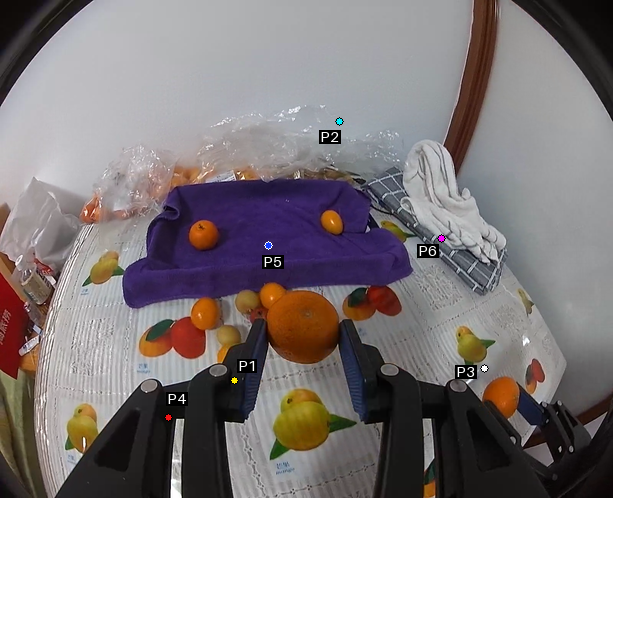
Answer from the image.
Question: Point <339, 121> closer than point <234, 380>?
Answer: No

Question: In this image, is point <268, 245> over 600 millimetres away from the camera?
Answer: No

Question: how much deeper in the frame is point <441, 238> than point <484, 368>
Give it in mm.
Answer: 137 millimetres

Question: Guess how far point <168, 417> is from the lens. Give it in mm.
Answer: 61 millimetres

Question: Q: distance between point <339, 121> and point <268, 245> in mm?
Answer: 355 millimetres

